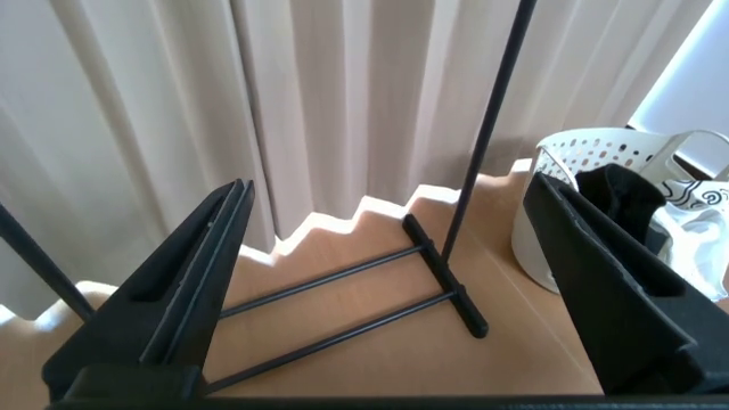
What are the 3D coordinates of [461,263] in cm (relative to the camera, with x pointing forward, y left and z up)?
(108.4, -29.7, -17.3)

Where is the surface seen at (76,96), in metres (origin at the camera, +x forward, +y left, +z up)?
(0.619, 0.470, 0.179)

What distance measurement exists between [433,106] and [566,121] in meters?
0.588

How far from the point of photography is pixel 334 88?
0.803 meters

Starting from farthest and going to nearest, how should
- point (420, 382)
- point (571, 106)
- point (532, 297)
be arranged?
1. point (571, 106)
2. point (532, 297)
3. point (420, 382)

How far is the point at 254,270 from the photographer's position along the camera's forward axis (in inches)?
41.07

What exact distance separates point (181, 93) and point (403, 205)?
2.351 ft

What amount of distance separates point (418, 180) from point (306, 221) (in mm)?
372

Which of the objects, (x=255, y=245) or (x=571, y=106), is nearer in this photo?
(x=255, y=245)

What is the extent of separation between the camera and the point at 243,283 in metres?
1.015

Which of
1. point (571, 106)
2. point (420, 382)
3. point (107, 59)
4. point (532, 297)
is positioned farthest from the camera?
point (571, 106)

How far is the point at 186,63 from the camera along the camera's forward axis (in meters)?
0.660

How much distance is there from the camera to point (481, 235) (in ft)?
3.807

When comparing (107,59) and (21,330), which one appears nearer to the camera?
(107,59)

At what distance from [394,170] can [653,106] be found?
3.562 ft

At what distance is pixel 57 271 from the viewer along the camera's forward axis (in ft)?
1.828

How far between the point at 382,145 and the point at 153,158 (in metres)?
0.556

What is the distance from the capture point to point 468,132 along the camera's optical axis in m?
1.106

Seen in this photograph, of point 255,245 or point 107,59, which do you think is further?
point 255,245

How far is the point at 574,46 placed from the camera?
1026mm

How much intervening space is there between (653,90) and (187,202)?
64.25 inches

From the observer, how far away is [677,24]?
116.0 centimetres

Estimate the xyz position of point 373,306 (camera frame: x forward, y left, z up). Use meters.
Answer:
(0.978, -0.035, -0.269)
